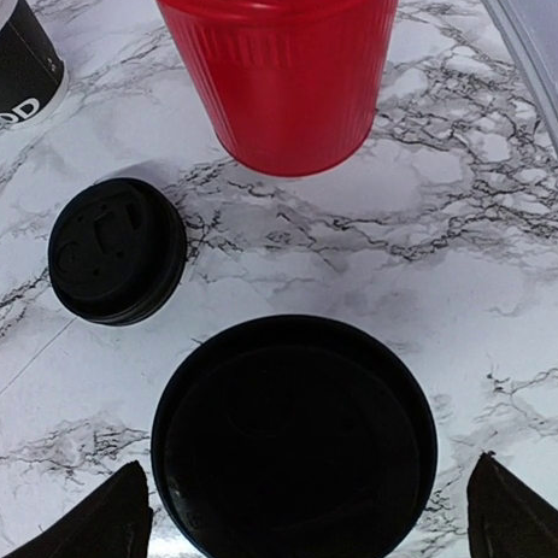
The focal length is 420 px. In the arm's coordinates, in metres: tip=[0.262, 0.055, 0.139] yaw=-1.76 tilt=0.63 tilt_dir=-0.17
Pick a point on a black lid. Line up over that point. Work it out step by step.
Black lid: at (117, 242)
Spot straight below the gripper: (309, 476)
Offset right in the image: about -0.105 m
Offset up in the image: about 0.092 m
Image right, in the arm's axes = (cos(yaw), sin(yaw)) = (cos(-1.76), sin(-1.76)) = (-0.188, -0.982)
Image up, in the arm's axes = (-sin(yaw), cos(yaw)) = (0.982, -0.188)
Move = offset right * image right + offset up * image up = -0.105 * (-0.188, -0.982) + 0.092 * (0.982, -0.188) = (0.110, 0.086) m
Goal = tip + move = (0.262, 0.055) + (0.110, 0.086) = (0.372, 0.141) m
Distance to move = sqrt(0.110^2 + 0.086^2) = 0.140 m
Lined up already (within 0.02 m)? 0.140 >= 0.02, so no
